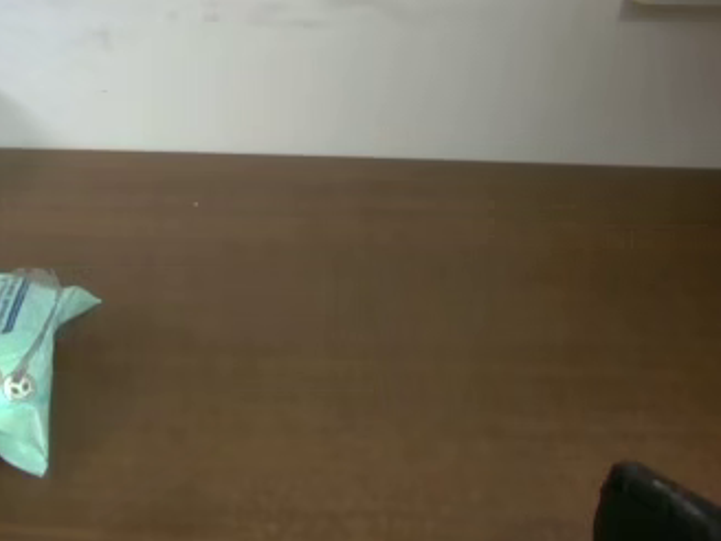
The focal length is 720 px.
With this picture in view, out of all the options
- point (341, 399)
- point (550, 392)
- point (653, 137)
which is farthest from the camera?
point (653, 137)

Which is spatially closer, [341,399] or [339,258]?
[341,399]

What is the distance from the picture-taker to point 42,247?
446 mm

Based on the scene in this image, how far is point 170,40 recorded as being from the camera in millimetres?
556

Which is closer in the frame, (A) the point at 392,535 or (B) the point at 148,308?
(A) the point at 392,535

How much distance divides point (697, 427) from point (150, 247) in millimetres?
326

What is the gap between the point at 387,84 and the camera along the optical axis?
610 mm

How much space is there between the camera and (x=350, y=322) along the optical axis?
1.393 ft

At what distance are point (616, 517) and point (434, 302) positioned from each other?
0.36 meters

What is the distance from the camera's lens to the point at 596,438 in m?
0.37

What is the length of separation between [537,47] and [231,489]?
18.12 inches

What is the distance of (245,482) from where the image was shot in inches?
12.24

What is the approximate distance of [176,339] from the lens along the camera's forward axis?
0.39 meters

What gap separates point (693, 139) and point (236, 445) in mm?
538

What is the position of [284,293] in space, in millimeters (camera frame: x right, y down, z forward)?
(-48, 14, 440)

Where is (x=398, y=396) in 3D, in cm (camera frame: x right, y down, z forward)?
(1.8, 6.4, 37.6)

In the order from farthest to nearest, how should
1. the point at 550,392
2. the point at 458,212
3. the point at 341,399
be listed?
the point at 458,212 > the point at 550,392 > the point at 341,399

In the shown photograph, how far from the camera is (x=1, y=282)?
1.118ft

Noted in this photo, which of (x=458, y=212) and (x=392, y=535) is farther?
(x=458, y=212)

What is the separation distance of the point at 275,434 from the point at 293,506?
0.04 meters

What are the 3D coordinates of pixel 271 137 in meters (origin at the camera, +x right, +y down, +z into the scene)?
(-0.079, -0.116, 0.618)

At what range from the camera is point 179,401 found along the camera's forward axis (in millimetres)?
346

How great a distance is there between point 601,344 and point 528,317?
41 millimetres
